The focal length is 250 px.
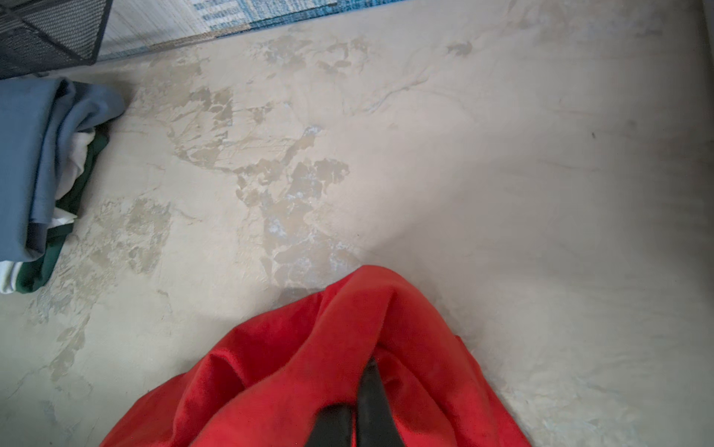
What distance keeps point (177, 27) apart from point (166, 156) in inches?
7.90

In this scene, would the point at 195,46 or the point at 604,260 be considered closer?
the point at 604,260

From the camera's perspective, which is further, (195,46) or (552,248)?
(195,46)

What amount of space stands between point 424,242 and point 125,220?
0.356m

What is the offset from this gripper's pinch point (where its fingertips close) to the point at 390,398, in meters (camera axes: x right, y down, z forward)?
(0.018, 0.026, 0.022)

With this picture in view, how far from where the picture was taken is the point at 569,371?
16.2 cm

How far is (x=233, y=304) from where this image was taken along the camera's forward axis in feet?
0.791

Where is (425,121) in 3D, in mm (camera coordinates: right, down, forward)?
(66, -86, 231)

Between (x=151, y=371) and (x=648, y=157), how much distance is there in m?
0.453

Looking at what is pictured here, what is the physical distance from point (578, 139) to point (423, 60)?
0.148m

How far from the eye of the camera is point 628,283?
6.48 inches

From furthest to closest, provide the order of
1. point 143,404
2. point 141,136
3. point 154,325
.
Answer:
point 141,136, point 154,325, point 143,404

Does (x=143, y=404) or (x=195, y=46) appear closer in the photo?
(x=143, y=404)

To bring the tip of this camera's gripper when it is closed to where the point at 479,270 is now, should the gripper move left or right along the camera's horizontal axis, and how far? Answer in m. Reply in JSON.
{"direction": "right", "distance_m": 0.096}

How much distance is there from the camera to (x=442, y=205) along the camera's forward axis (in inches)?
8.23

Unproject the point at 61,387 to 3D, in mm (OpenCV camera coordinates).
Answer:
(-321, 172, 275)

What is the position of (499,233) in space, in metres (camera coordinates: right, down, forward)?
(0.112, 0.009, 0.193)

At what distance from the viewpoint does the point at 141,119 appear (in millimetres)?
349

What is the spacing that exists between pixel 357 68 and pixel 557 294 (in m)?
0.260

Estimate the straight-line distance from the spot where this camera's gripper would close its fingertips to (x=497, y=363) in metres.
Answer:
0.135

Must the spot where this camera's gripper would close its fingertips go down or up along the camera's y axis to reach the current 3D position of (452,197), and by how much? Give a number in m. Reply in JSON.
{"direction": "up", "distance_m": 0.069}

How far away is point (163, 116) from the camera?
1.107 feet

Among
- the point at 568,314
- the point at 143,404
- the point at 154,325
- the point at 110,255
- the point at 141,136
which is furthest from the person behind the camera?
the point at 141,136

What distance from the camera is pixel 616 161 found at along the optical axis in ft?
0.599

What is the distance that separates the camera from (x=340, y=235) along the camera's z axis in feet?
0.747

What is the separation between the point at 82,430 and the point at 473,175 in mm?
445

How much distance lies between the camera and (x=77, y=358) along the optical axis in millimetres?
278
